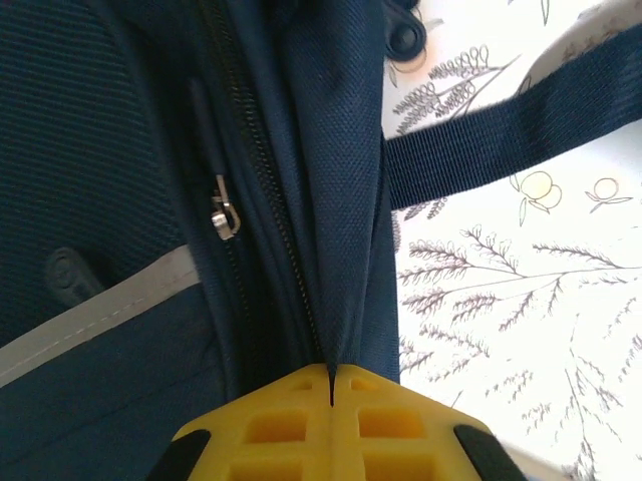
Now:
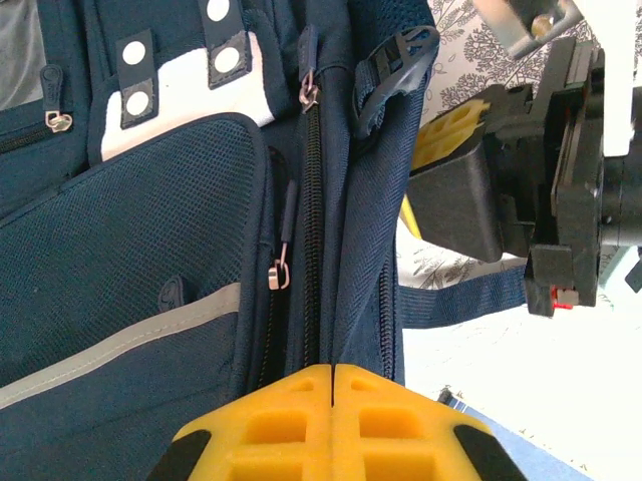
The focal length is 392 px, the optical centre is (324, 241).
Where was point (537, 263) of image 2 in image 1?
moved
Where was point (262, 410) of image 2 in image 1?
on the gripper
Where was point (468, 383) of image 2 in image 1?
[466, 397]
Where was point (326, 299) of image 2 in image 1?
moved
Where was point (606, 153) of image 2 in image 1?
out of view
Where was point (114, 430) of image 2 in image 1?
out of view
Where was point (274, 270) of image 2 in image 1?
moved
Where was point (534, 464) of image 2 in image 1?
out of view
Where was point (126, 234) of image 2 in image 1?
out of view
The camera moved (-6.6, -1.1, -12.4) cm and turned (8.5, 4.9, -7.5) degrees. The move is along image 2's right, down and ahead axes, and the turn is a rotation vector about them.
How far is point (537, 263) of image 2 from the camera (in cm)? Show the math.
Match in image 1: it moved, so can't triangulate
Estimated depth ~ 13.1 cm
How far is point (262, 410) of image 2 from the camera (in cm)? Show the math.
Match in image 1: it moves with the camera, so can't triangulate
Estimated depth ~ 7.1 cm
